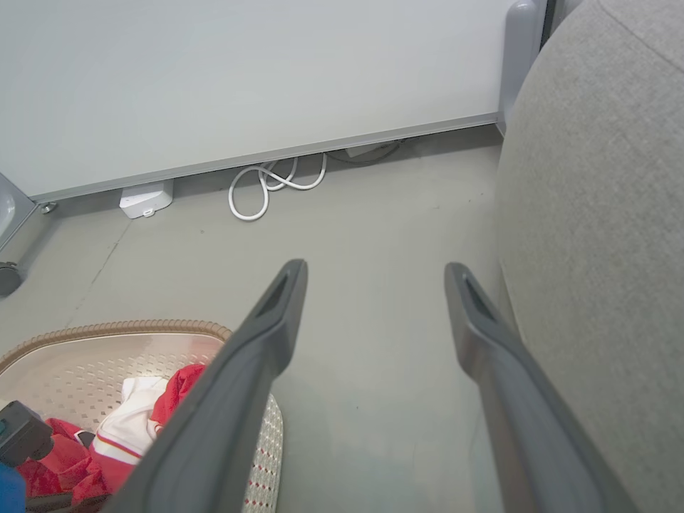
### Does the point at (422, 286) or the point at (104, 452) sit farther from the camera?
The point at (422, 286).

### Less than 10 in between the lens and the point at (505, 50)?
No.

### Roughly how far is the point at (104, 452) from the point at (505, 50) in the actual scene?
26.8 in.

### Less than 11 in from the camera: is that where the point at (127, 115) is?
No.

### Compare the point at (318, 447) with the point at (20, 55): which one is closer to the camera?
The point at (318, 447).

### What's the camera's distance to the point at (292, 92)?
21.6 in.

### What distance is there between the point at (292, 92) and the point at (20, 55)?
15.4 in.

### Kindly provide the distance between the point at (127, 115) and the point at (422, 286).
21.5 in.

